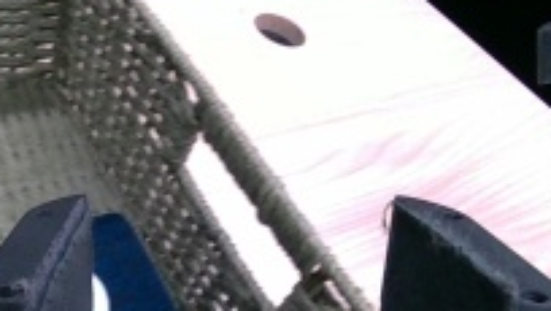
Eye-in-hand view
counter position in the image: (428, 133)
